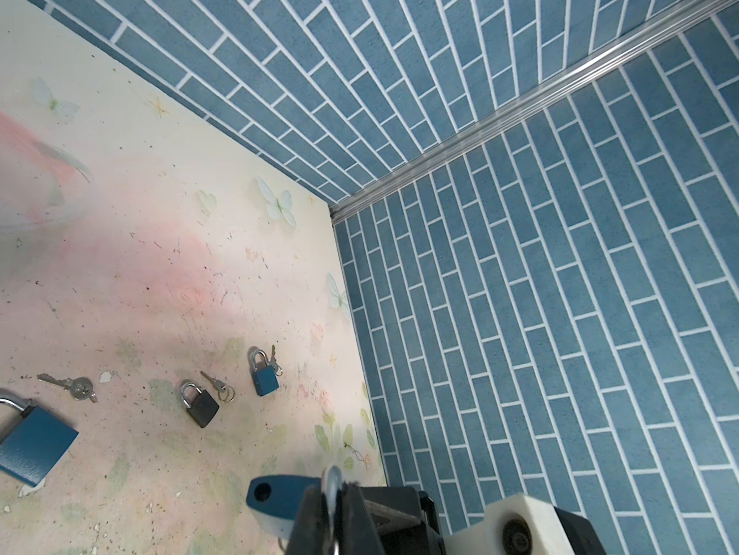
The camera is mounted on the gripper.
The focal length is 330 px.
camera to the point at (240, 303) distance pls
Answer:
48.6 centimetres
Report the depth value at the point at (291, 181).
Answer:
74.5 centimetres
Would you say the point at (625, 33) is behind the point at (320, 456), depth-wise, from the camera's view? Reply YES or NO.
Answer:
YES
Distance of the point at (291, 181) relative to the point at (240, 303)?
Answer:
35.1 centimetres
